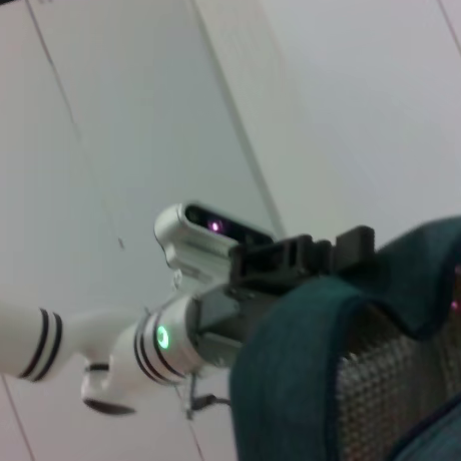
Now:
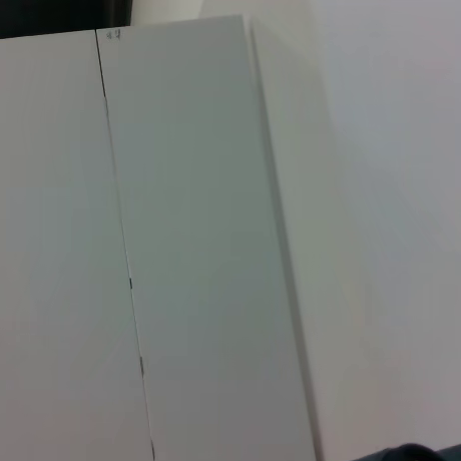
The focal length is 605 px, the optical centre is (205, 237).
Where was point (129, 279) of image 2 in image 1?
[115, 235]
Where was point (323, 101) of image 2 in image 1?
[263, 24]
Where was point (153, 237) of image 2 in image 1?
[129, 190]
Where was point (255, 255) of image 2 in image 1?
[228, 187]
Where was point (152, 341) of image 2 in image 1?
[150, 287]
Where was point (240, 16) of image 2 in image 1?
out of view
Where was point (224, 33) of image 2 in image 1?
out of view
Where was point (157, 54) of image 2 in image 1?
[93, 11]
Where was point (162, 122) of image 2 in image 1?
[113, 78]
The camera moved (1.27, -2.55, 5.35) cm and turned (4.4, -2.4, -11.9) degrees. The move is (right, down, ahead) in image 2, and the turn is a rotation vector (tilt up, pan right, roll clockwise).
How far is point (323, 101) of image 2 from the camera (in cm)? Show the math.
Same point in image 1: (263, 24)
Lens distortion: small
With the camera's turn undone = (263, 24) rotated by (-4.4, 2.4, 11.9) degrees = (324, 92)
Shift in y = 92 - 101 = -9 px, too small to triangulate
Estimated depth ~ 104.5 cm
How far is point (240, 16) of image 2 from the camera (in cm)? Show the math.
Same point in image 1: out of view, so can't triangulate
Estimated depth ~ 141.2 cm
